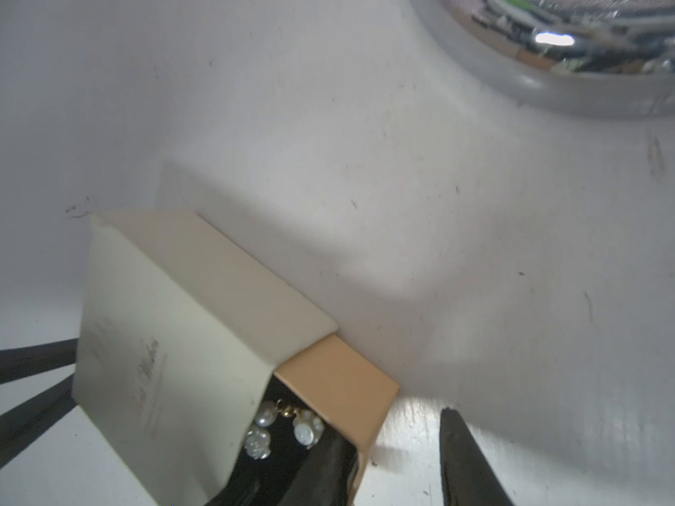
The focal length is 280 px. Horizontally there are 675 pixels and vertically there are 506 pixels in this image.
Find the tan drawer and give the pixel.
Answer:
[338,381]

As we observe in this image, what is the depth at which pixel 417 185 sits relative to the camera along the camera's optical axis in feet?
0.311

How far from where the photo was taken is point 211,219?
0.139m

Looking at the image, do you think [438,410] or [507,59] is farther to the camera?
[438,410]

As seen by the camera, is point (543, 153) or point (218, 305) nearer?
point (543, 153)

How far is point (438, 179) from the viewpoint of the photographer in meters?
0.092

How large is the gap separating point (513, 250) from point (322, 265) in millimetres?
68

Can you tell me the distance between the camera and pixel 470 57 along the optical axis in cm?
8.2

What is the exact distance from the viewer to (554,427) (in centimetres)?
8.1

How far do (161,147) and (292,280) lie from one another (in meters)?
0.093

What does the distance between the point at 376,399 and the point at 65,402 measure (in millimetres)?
156

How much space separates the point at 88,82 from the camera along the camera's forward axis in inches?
6.68

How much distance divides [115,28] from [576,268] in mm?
224

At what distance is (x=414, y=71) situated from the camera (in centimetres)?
9.2

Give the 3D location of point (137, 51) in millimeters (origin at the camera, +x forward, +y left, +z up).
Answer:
(150, 96, 91)

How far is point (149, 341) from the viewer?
0.114 m

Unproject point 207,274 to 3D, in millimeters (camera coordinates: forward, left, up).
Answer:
(112, 48, -8)

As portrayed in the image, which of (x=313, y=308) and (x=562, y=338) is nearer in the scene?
(x=562, y=338)
